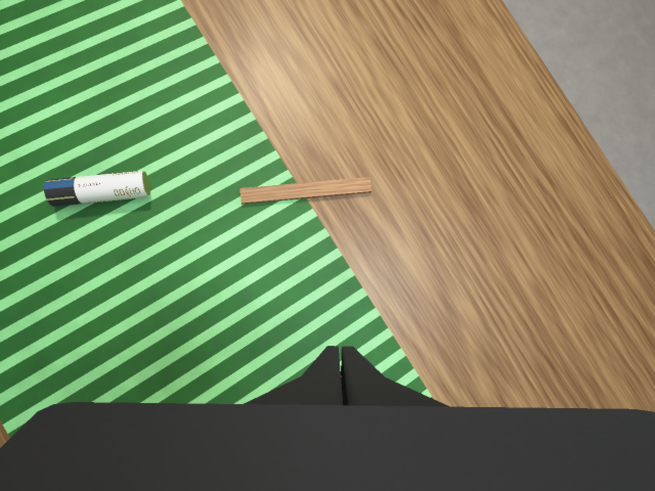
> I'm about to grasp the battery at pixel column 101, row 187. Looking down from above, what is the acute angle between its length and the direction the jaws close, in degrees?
10
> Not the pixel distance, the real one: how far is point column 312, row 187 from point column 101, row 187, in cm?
16.5
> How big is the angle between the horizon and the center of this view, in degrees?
78
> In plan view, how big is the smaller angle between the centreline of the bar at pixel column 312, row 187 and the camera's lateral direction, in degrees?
8
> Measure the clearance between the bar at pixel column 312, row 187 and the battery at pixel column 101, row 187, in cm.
7.2
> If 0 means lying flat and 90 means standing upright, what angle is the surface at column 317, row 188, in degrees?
0
